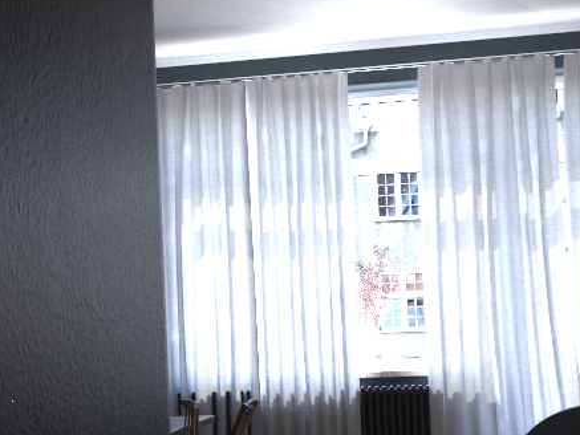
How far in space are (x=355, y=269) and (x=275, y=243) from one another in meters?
0.54

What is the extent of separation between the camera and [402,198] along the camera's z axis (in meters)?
7.99

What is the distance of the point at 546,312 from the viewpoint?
741cm

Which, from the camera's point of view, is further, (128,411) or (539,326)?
(539,326)

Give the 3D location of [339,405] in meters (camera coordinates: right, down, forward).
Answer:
(0.31, 1.20, 7.47)

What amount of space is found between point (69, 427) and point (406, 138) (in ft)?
21.5

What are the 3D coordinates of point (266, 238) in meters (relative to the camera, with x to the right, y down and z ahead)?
(-0.16, 0.14, 7.64)

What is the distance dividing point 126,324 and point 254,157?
5830 mm

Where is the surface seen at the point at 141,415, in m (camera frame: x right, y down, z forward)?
(-0.26, 0.34, 2.00)

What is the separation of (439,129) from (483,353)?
1.44 meters

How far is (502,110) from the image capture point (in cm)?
758

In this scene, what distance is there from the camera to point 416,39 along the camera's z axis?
309 inches

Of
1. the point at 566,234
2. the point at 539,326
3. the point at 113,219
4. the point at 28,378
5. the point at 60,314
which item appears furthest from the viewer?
the point at 566,234

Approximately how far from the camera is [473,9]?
7.30 meters

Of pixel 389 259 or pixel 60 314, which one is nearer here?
pixel 60 314

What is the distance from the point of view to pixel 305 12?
7.14 m

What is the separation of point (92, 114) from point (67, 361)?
1.36ft

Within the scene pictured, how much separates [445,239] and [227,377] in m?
1.66

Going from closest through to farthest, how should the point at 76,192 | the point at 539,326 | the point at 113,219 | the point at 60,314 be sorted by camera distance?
the point at 60,314 < the point at 76,192 < the point at 113,219 < the point at 539,326

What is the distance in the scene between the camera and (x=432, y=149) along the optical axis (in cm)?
761

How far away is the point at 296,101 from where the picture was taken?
7.71 metres

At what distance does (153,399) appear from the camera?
209cm

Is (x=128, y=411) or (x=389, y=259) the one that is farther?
(x=389, y=259)
